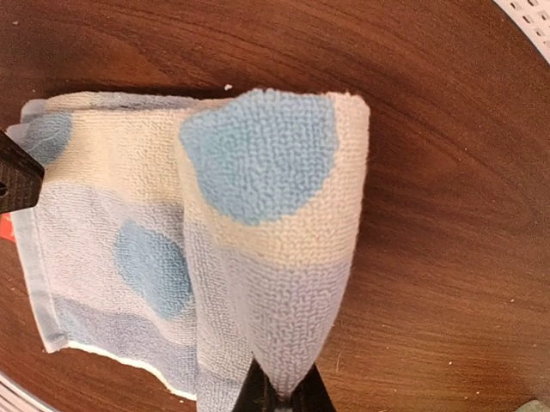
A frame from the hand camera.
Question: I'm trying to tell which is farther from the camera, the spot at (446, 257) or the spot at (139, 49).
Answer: the spot at (446, 257)

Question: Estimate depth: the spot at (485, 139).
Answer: The camera is 12.9 centimetres from the spot at (485, 139).

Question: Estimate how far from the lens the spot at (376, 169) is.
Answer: Roughly 13.0 centimetres.

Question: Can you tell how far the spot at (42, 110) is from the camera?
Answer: Depth: 11.1 centimetres.

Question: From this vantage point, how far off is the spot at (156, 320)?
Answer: It's about 12.8 centimetres away.

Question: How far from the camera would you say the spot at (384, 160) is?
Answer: About 13.0 centimetres.

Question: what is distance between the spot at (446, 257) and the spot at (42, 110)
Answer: Looks like 22.9 centimetres.

